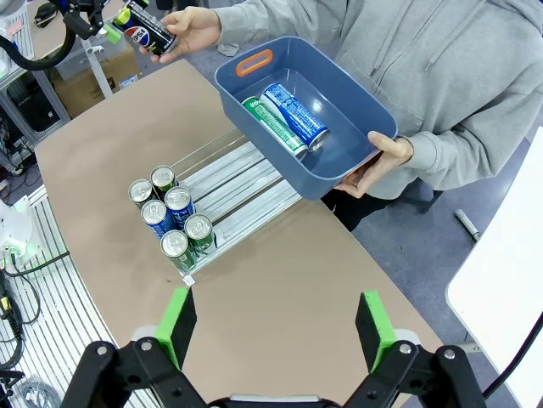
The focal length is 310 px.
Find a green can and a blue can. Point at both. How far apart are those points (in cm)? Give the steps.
Green can: pixel (198, 227), depth ≈ 55.6 cm
Blue can: pixel (157, 217), depth ≈ 55.6 cm
Gap across the image ≈ 8.5 cm
Depth gap = 55.6 - 55.6 = 0.0 cm
Total distance = sqrt(gap across the image^2 + depth gap^2) = sqrt(8.5^2 + 0.0^2) = 8.5 cm
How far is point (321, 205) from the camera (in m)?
0.749
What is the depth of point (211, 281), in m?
0.655
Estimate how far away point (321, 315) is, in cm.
64.3
